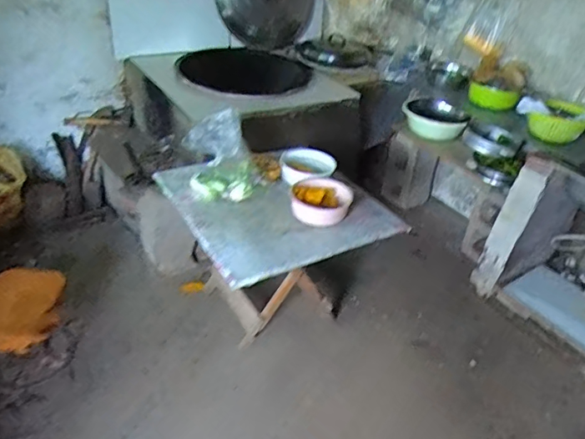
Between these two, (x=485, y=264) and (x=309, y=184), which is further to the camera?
(x=485, y=264)

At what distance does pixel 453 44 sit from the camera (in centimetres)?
231.2

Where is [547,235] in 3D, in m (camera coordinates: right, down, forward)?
(1.061, 0.067, 2.007)

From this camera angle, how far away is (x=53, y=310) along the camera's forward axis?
1.60 m

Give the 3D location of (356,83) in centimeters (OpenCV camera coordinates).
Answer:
(31.7, -66.8, 240.4)

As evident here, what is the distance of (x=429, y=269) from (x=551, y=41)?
1181mm

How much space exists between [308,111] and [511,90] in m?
0.90

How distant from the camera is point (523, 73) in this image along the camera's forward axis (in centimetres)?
209.0

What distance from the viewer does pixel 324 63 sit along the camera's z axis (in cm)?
233.0

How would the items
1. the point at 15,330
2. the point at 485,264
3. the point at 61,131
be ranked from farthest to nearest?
the point at 61,131 > the point at 485,264 > the point at 15,330

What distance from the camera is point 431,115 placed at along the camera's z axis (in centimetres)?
231.2

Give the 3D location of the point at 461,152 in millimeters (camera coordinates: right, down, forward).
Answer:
(762, -304, 2193)

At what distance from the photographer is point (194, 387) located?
1696mm

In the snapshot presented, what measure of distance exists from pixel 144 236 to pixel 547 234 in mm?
1666

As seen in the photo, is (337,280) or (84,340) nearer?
(84,340)

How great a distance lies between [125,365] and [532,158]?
1.63 metres

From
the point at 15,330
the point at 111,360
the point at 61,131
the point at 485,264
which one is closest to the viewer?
the point at 15,330

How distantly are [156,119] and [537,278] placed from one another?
174.6 centimetres

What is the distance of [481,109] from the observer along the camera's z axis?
7.029 feet

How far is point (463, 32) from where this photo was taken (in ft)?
7.39

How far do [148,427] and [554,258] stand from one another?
176.7 cm

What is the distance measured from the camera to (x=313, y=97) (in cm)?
198.1

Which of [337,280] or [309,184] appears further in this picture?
[337,280]
